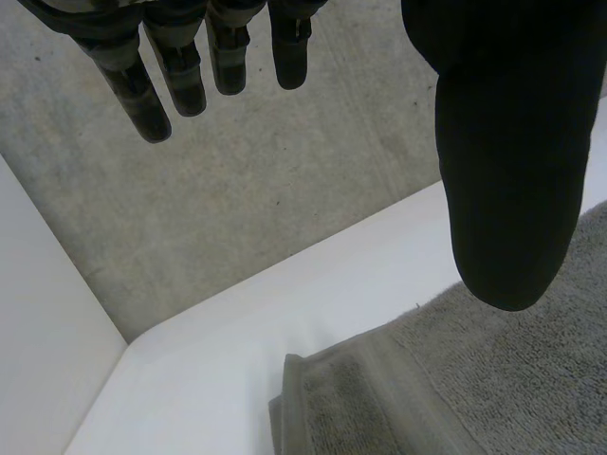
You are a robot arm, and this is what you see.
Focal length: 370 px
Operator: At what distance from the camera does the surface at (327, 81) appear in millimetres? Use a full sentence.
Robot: Seen from the camera, the surface at (327, 81) lies at a depth of 649 mm.
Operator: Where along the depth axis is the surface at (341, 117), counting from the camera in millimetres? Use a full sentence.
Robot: From where the picture was taken, the surface at (341, 117) is about 666 mm away.
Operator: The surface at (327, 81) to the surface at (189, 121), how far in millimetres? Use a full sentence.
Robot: The straight-line distance between the surface at (327, 81) and the surface at (189, 121) is 248 mm.
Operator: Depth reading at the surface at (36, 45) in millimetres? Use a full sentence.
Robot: The camera sees the surface at (36, 45) at a depth of 565 mm.
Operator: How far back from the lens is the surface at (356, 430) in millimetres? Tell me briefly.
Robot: The depth at the surface at (356, 430) is 236 mm.
